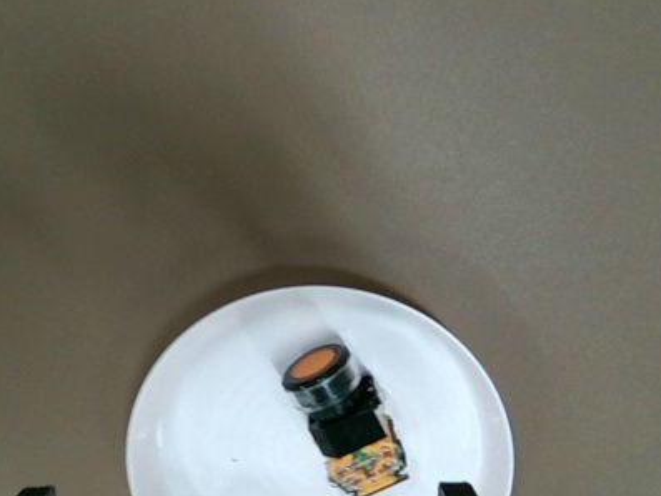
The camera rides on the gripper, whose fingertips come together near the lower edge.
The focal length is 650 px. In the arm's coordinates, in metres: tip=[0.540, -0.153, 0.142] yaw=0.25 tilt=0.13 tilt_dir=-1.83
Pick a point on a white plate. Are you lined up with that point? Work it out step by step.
White plate: at (203, 425)
Going straight down, the gripper lands at: (283, 317)
Error right in the picture ≈ -0.042 m
Error up in the picture ≈ -0.058 m
Picture right, in the arm's axes = (cos(yaw), sin(yaw)) = (cos(0.25), sin(0.25)) = (0.969, 0.247)
Picture up, in the arm's axes = (-sin(yaw), cos(yaw)) = (-0.247, 0.969)
Move = error right · picture right + error up · picture up = -0.042 · (0.969, 0.247) + (-0.058) · (-0.247, 0.969) = (-0.026, -0.067) m
New position = tip + move = (0.540, -0.153) + (-0.026, -0.067) = (0.514, -0.220) m
Distance to move = √((-0.026)² + (-0.067)²) = 0.072 m
Lined up (within 0.02 m)? 0.072 ≥ 0.02, so no
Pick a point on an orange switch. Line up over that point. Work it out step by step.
Orange switch: at (340, 416)
Going straight down, the gripper lands at: (283, 317)
Error right in the picture ≈ 0.026 m
Error up in the picture ≈ -0.039 m
Picture right, in the arm's axes = (cos(yaw), sin(yaw)) = (cos(0.25), sin(0.25)) = (0.969, 0.247)
Picture up, in the arm's axes = (-sin(yaw), cos(yaw)) = (-0.247, 0.969)
Move = error right · picture right + error up · picture up = 0.026 · (0.969, 0.247) + (-0.039) · (-0.247, 0.969) = (0.035, -0.031) m
New position = tip + move = (0.540, -0.153) + (0.035, -0.031) = (0.575, -0.184) m
Distance to move = √(0.035² + (-0.031)²) = 0.047 m
Lined up already (within 0.02 m)? 0.047 ≥ 0.02, so no
